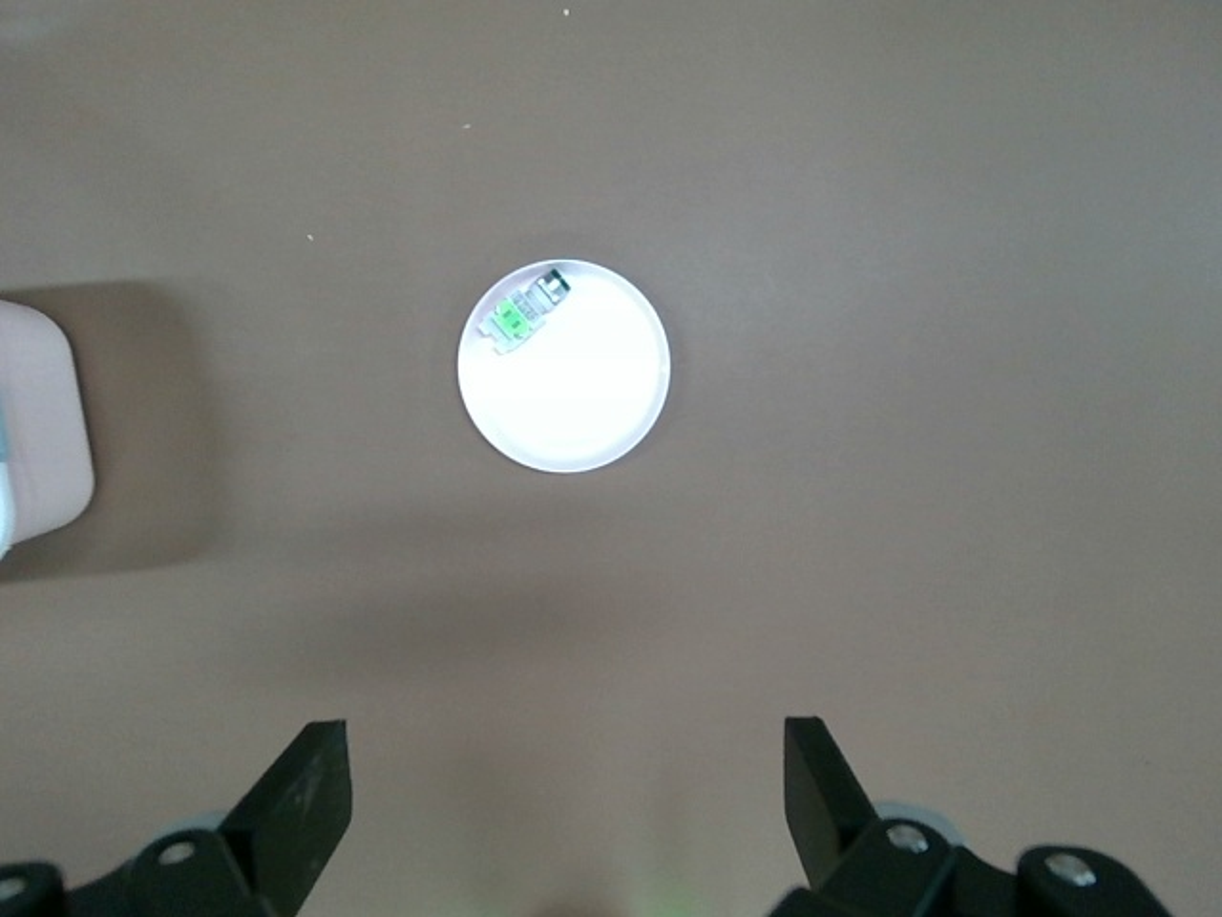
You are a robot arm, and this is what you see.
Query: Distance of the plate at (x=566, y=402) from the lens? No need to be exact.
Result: Roughly 26 inches.
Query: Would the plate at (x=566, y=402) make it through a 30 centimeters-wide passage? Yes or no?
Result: Yes.
